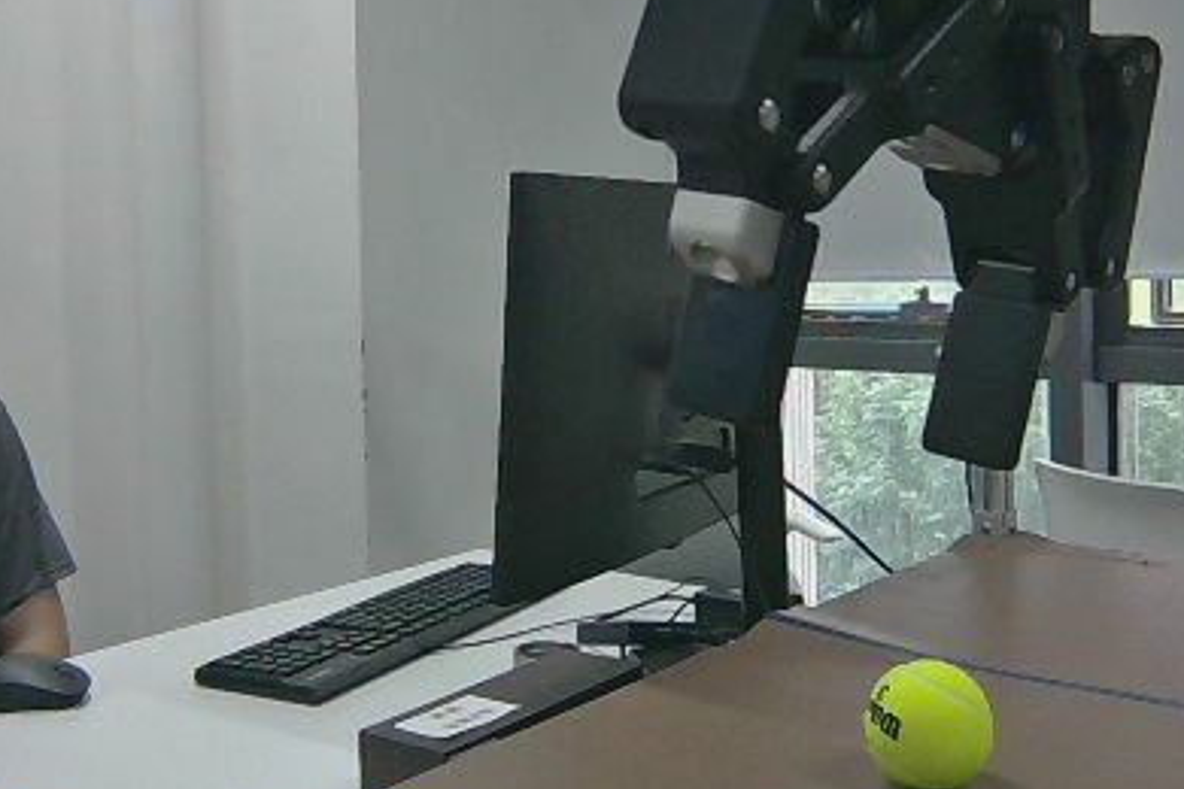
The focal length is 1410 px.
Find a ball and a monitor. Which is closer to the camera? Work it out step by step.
Ball: at (927, 717), depth ≈ 74.0 cm
Monitor: at (608, 474), depth ≈ 113.6 cm
Compare the depths: 74.0 < 113.6
Closer to the camera: ball
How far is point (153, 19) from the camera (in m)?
2.53
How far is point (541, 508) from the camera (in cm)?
105.8
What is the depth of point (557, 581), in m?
1.08
